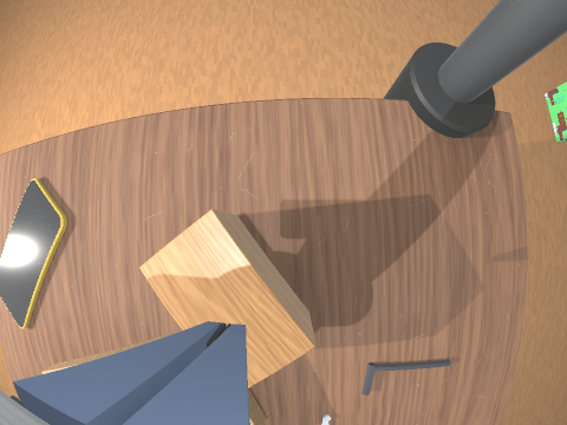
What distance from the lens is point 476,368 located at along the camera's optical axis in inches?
7.51

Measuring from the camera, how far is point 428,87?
187 mm

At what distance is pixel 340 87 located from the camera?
90.8cm

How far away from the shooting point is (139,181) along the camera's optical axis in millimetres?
211

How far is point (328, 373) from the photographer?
197 mm

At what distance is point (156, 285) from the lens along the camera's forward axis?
139 millimetres

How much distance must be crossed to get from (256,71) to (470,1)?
3.958 feet

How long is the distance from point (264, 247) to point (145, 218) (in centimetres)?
10.0

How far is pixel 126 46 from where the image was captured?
0.955 metres

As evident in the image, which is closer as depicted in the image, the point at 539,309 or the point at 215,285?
the point at 215,285

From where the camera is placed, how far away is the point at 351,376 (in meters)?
0.196

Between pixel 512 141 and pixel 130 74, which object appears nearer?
pixel 512 141

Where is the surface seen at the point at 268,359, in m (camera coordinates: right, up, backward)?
(-0.009, -0.078, -0.134)

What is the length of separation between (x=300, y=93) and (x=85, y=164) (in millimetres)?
824

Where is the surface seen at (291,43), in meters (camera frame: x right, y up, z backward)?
(0.022, 0.640, -0.926)

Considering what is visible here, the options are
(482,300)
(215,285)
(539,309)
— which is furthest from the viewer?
(539,309)

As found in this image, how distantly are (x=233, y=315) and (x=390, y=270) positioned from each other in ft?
0.411
